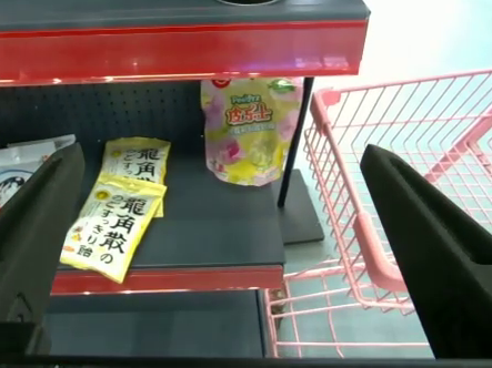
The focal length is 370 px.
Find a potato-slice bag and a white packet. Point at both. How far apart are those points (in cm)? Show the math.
Potato-slice bag: at (107, 231), depth ≈ 60.7 cm
White packet: at (10, 164), depth ≈ 67.3 cm
Gap across the image ≈ 22.3 cm
Depth gap = 67.3 - 60.7 = 6.6 cm
Distance = √(gap across the image² + depth gap²) = √(22.3² + 6.6²) = 23.3 cm
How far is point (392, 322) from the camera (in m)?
0.980
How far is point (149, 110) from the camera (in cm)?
71.2
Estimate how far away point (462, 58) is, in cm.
197.0
